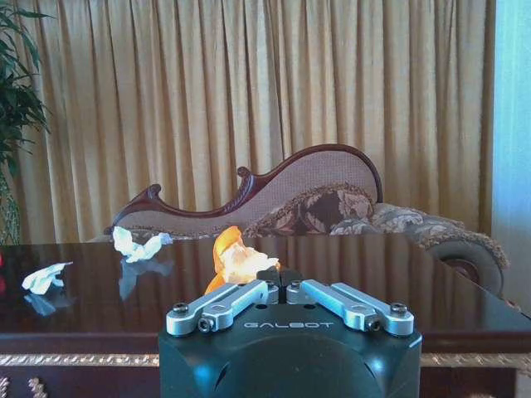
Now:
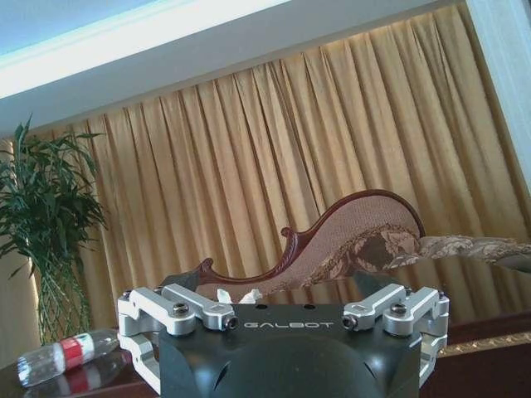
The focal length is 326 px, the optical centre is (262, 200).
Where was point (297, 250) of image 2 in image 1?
[250, 193]
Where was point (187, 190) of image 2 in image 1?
[147, 106]
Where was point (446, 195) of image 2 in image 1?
[414, 165]
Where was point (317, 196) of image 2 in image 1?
[285, 140]
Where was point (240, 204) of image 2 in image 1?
[202, 133]
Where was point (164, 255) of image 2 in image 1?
[113, 172]
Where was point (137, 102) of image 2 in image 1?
out of view
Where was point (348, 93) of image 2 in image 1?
[342, 32]
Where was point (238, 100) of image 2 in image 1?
[220, 13]
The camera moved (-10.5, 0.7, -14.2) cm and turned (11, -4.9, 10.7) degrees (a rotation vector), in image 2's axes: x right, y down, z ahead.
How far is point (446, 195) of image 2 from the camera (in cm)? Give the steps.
Match in image 1: (414, 165)
Lens distortion: small
With the camera's turn undone = (414, 165) rotated by (-11, 4.9, -10.7) degrees = (444, 196)
Shift in x = 444 - 446 = -2 px, too small to triangulate
Depth by eye ≈ 251.8 cm
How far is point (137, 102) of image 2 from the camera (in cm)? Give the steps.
Match in image 1: out of view, so can't triangulate
Depth by eye ≈ 290.8 cm
